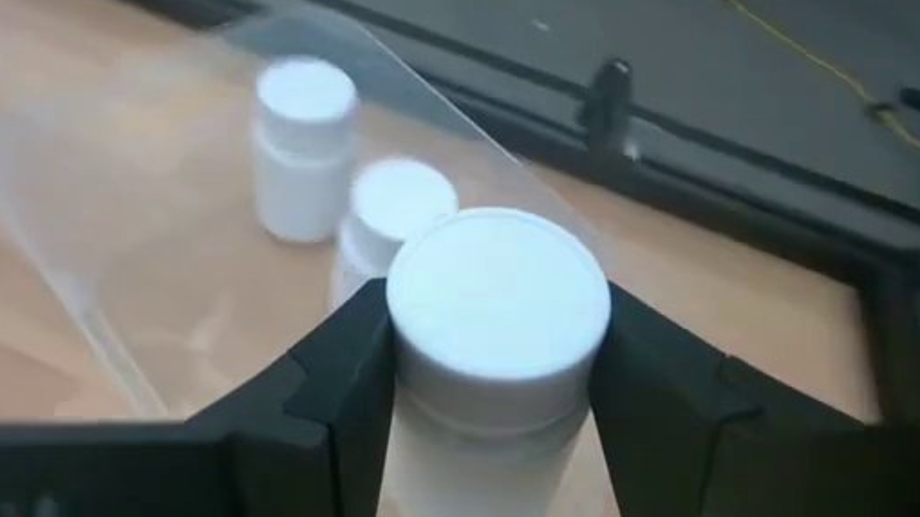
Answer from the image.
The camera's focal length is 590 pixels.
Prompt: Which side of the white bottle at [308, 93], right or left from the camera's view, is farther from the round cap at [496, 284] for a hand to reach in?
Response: Left

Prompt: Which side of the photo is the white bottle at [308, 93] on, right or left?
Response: Left

